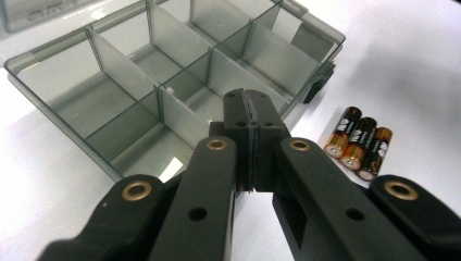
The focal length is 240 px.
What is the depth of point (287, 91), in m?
0.207
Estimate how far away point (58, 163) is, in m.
0.145
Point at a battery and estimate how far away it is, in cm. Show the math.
Position in the image: (338, 141)
Edge pixels: (335, 127), (350, 135)
Apparent size = √((350 − 335)² + (135 − 127)²) = 17 px
Real size ≈ 1.3 cm
Depth = focal length × real size / apparent size = 240 × 1.3 / 17 = 18.4 cm
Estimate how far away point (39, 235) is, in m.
0.126
